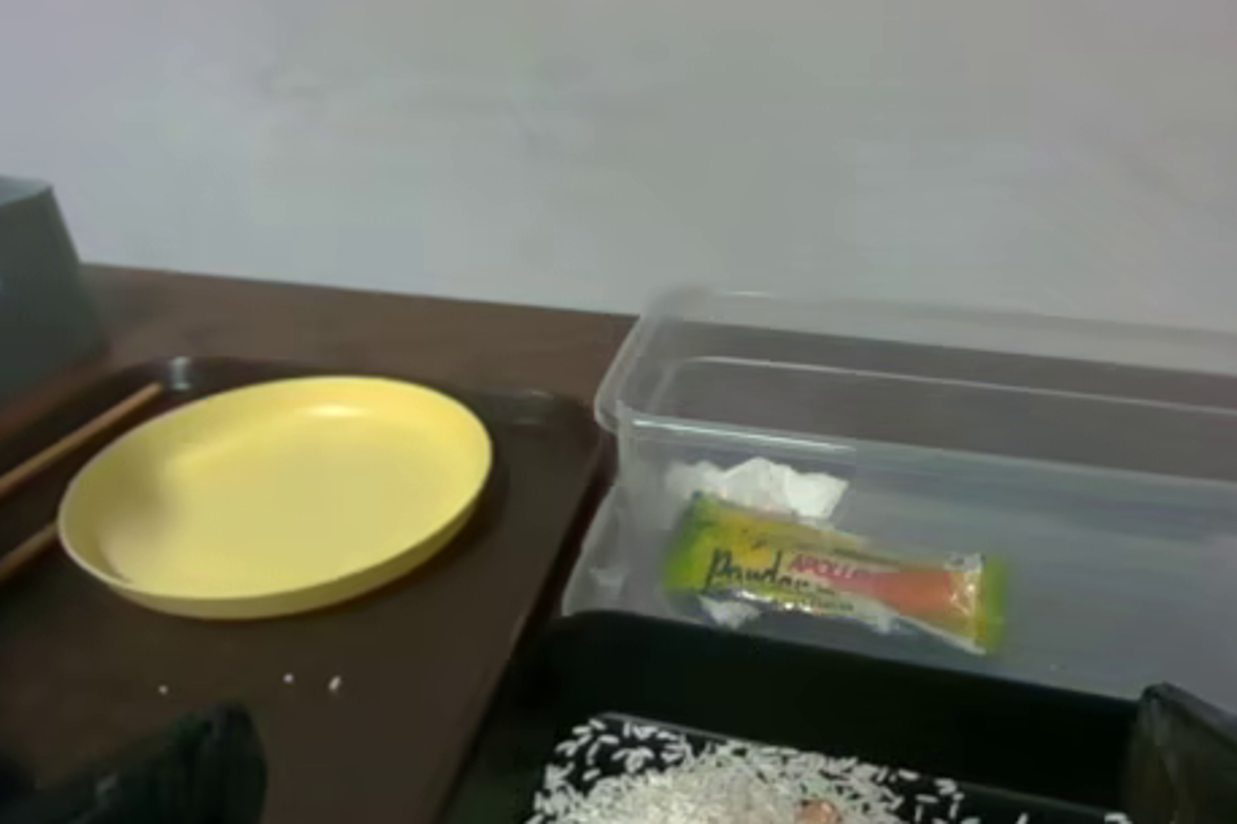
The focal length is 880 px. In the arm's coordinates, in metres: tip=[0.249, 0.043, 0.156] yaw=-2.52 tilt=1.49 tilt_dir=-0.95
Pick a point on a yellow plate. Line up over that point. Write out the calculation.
Yellow plate: at (284, 493)
Spot straight below the gripper: below the picture
Offset right in the picture ≈ -0.190 m
Offset up in the picture ≈ 0.288 m
Picture right, in the arm's axes = (cos(yaw), sin(yaw)) = (cos(-2.52), sin(-2.52)) = (-0.813, -0.582)
Picture up, in the arm's axes = (-sin(yaw), cos(yaw)) = (0.582, -0.813)
Move = offset right × picture right + offset up × picture up = -0.190 × (-0.813, -0.582) + 0.288 × (0.582, -0.813) = (0.322, -0.124) m
Goal = tip + move = (0.249, 0.043) + (0.322, -0.124) = (0.571, -0.081) m
Distance to move = √(0.322² + (-0.124)²) = 0.345 m
Lined up to begin with (within 0.02 m)? 0.345 ≥ 0.02, so no
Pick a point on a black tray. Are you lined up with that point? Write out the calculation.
Black tray: at (1027, 741)
Spot straight below the gripper: below the picture
Offset right in the picture ≈ 0.110 m
Offset up in the picture ≈ 0.131 m
Picture right, in the arm's axes = (cos(yaw), sin(yaw)) = (cos(-2.52), sin(-2.52)) = (-0.813, -0.582)
Picture up, in the arm's axes = (-sin(yaw), cos(yaw)) = (0.582, -0.813)
Move = offset right × picture right + offset up × picture up = 0.110 × (-0.813, -0.582) + 0.131 × (0.582, -0.813) = (-0.013, -0.171) m
Goal = tip + move = (0.249, 0.043) + (-0.013, -0.171) = (0.236, -0.128) m
Distance to move = √((-0.013)² + (-0.171)²) = 0.171 m
Lined up (within 0.02 m)? 0.171 ≥ 0.02, so no
